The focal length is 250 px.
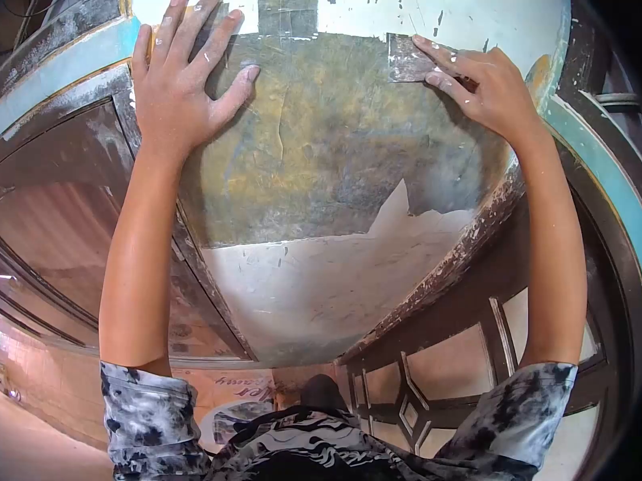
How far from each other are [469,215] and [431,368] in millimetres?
612

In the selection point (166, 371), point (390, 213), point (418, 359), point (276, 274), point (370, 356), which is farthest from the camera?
point (370, 356)

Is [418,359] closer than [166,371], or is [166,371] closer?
[166,371]

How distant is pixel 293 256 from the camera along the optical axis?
48.2 cm

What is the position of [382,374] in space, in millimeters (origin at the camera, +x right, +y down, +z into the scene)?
(357, 723, 1177)

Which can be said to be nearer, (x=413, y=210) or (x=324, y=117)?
(x=324, y=117)

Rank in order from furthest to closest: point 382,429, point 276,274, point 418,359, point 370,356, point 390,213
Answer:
point 370,356, point 382,429, point 418,359, point 276,274, point 390,213

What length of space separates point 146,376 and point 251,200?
27.1 cm

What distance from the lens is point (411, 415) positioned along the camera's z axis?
32.95 inches

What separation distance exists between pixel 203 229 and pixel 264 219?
0.345 feet

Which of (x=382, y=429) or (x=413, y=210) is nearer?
(x=413, y=210)

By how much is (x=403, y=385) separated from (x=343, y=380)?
98.2cm

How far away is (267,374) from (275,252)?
1.72 metres

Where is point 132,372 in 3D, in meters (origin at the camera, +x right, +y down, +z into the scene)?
(-0.180, 0.132, 0.163)

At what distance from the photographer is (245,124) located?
0.811 feet

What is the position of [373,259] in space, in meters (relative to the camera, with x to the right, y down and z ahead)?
(0.119, 0.041, 0.548)

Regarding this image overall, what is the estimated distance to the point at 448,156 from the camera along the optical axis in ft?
1.09

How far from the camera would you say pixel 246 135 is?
25.9cm

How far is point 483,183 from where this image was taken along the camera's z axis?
39.5 centimetres

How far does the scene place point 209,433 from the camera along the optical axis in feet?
4.50

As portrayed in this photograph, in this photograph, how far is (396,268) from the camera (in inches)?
24.31

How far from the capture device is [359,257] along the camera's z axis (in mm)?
531

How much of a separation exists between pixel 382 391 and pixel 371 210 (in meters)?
1.17
